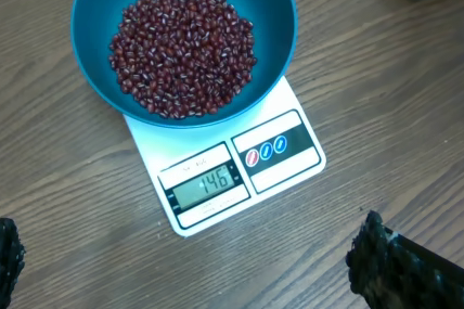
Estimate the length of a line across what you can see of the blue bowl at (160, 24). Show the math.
True size ≈ 16.8 cm
Edge pixels: (72, 24), (297, 24)
Size in pixels = 297 - 72 = 225 px
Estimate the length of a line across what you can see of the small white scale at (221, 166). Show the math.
True size ≈ 15.2 cm
Edge pixels: (152, 178), (303, 111)
Size in pixels = √((303 - 152)² + (178 - 111)²) = 165 px
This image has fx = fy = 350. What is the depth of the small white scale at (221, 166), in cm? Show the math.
Distance = focal length × true size / size in pixels = 350 × 15.2 / 165 = 32.2 cm
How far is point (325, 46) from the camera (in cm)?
36.8
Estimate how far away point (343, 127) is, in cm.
34.7
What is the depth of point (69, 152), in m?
0.34
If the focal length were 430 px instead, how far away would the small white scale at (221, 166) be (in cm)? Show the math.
Distance = focal length × true size / size in pixels = 430 × 15.2 / 165 = 39.6 cm
